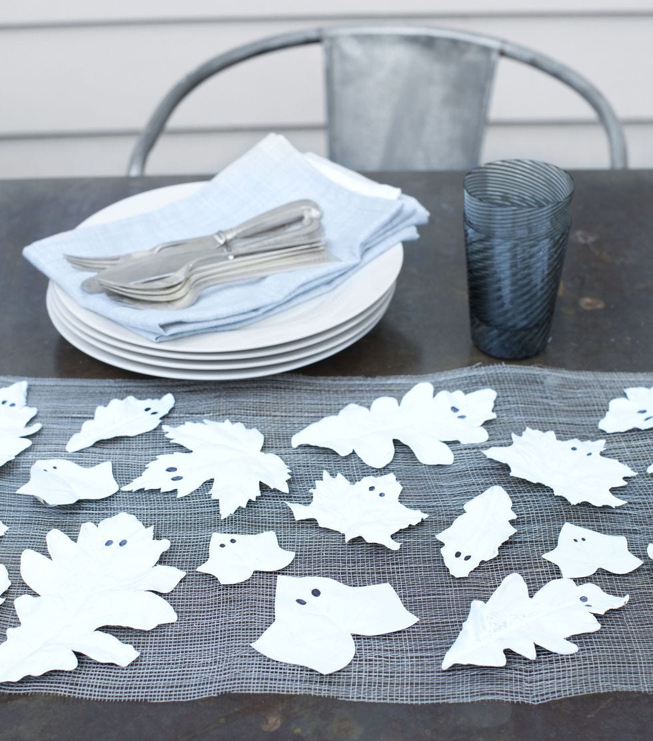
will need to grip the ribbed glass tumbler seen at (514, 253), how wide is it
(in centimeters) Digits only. 7
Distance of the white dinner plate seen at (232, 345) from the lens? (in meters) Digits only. 0.93
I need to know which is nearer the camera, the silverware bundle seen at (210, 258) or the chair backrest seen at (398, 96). silverware bundle
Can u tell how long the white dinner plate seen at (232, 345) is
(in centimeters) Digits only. 24
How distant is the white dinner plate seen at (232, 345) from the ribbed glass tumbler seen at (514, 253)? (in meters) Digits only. 0.21
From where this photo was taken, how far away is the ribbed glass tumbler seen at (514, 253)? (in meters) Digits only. 0.92
